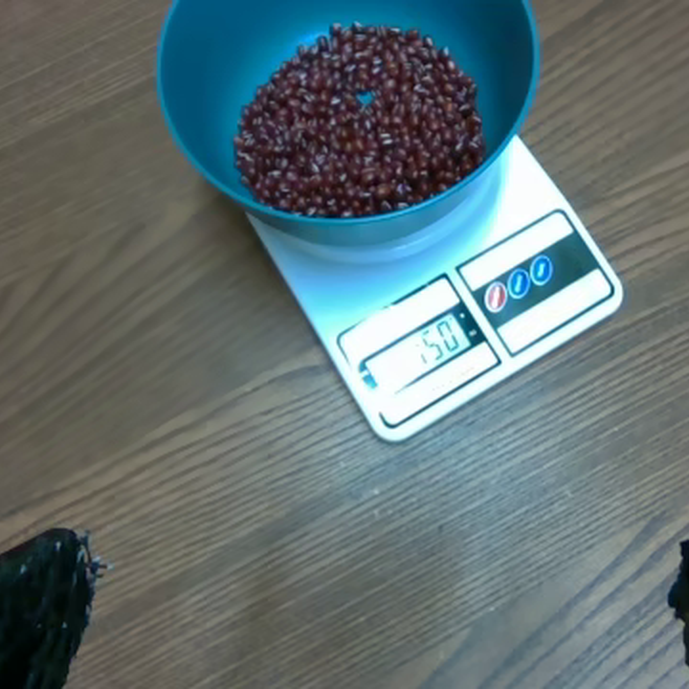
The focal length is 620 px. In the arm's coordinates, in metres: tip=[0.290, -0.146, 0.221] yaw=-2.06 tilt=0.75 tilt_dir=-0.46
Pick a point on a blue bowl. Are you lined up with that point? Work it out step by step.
Blue bowl: at (230, 39)
Spot straight below the gripper: (401, 545)
Offset right in the picture ≈ -0.087 m
Offset up in the picture ≈ 0.242 m
Picture right, in the arm's axes = (cos(yaw), sin(yaw)) = (cos(-2.06), sin(-2.06)) = (-0.470, -0.883)
Picture up, in the arm's axes = (-sin(yaw), cos(yaw)) = (0.883, -0.470)
Move = offset right × picture right + offset up × picture up = -0.087 × (-0.470, -0.883) + 0.242 × (0.883, -0.470) = (0.255, -0.037) m
Target = tip + move = (0.290, -0.146) + (0.255, -0.037) = (0.545, -0.183) m
Distance to move = √(0.255² + (-0.037)²) = 0.258 m
Lined up (within 0.02 m)? 0.258 ≥ 0.02, so no
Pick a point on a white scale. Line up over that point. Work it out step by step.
White scale: at (439, 309)
Spot straight below the gripper: (401, 545)
Offset right in the picture ≈ 0.019 m
Offset up in the picture ≈ 0.118 m
Picture right, in the arm's axes = (cos(yaw), sin(yaw)) = (cos(-2.06), sin(-2.06)) = (-0.470, -0.883)
Picture up, in the arm's axes = (-sin(yaw), cos(yaw)) = (0.883, -0.470)
Move = offset right × picture right + offset up × picture up = 0.019 × (-0.470, -0.883) + 0.118 × (0.883, -0.470) = (0.095, -0.072) m
Target = tip + move = (0.290, -0.146) + (0.095, -0.072) = (0.385, -0.218) m
Distance to move = √(0.095² + (-0.072)²) = 0.119 m
Lined up already (within 0.02 m)? 0.119 ≥ 0.02, so no
